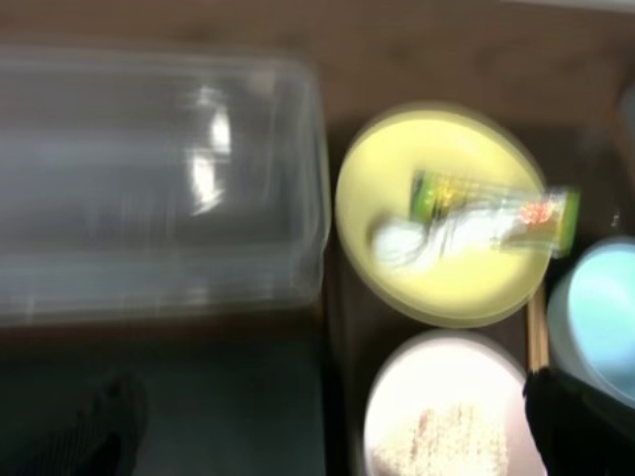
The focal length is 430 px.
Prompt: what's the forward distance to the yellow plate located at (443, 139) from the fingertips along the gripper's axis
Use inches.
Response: Along where the gripper points, the separation between its tips and the yellow plate located at (443, 139) is 12.4 inches.

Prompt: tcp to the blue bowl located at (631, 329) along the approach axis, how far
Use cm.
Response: The along-axis distance from the fingertips to the blue bowl located at (631, 329) works out to 21.7 centimeters.

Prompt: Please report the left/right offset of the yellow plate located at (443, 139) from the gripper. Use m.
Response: To be in line with the yellow plate located at (443, 139), the fingertips should slide 0.098 meters to the right.

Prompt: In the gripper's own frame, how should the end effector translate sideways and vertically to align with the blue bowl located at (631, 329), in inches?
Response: The alignment correction needed for the blue bowl located at (631, 329) in the gripper frame is 9.8 inches to the right and 6.0 inches down.

